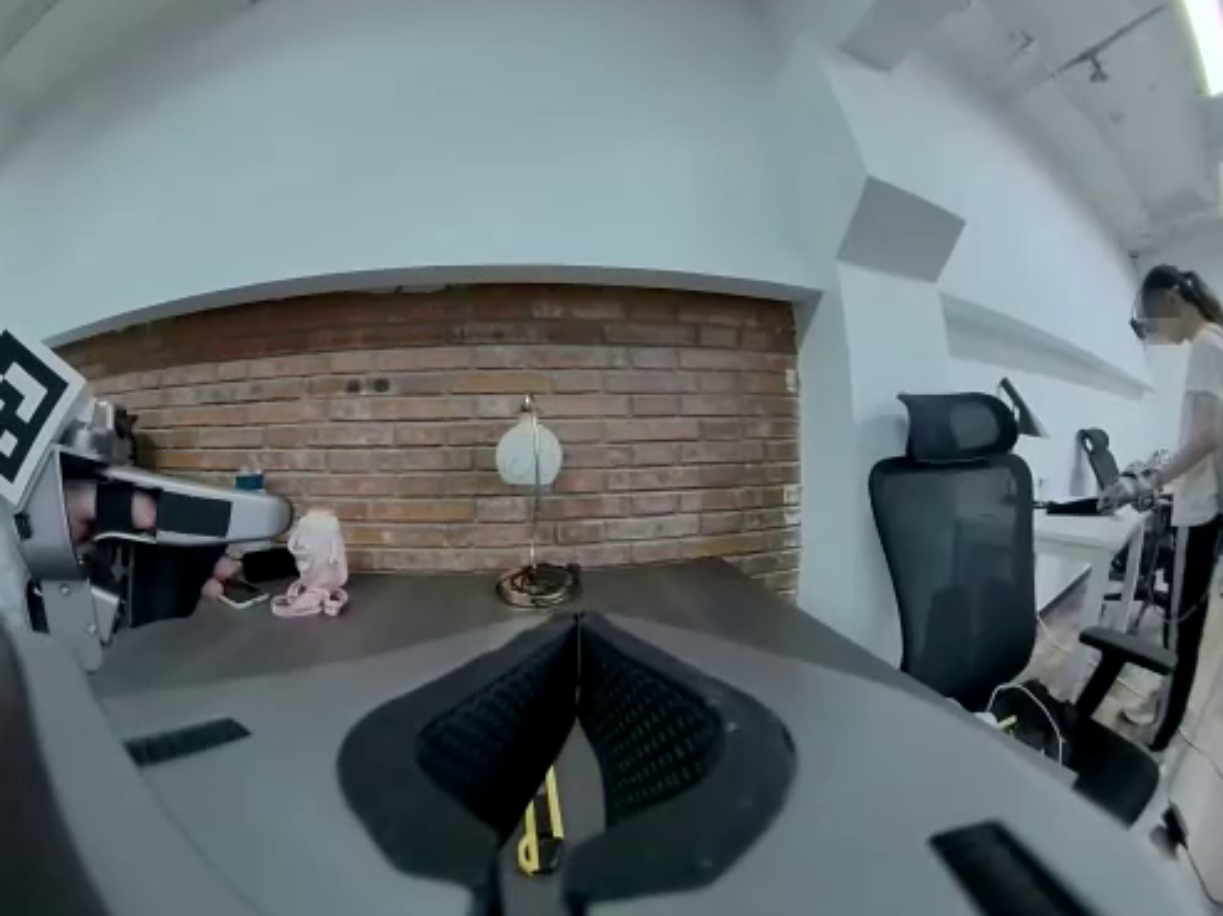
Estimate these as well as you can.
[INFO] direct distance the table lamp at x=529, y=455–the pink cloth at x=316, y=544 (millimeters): 465
